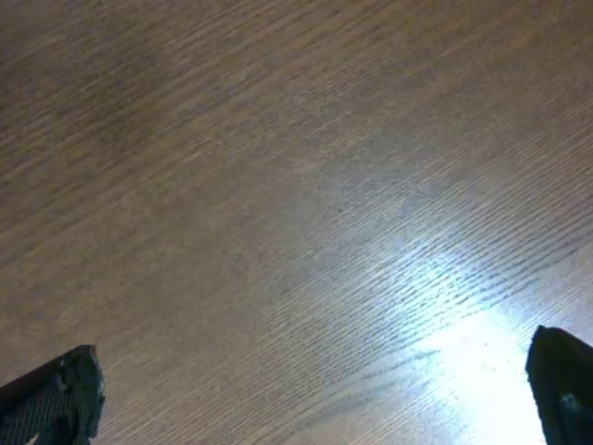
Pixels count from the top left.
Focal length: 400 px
[request] I'd like the distance from the camera to the spot at pixel x=147, y=32. I need it in cm.
[reply] ~17.0 centimetres
[request] What distance separates the spot at pixel x=580, y=225 from the camera (cm)?
[reply] ~23.7 centimetres
[request] Which one is closer up, the spot at pixel x=414, y=303 or the spot at pixel x=1, y=333?
[reply] the spot at pixel x=1, y=333
[request] how far is it the spot at pixel x=113, y=286 to the spot at pixel x=580, y=225
I need it in cm.
[reply] ~26.2 centimetres
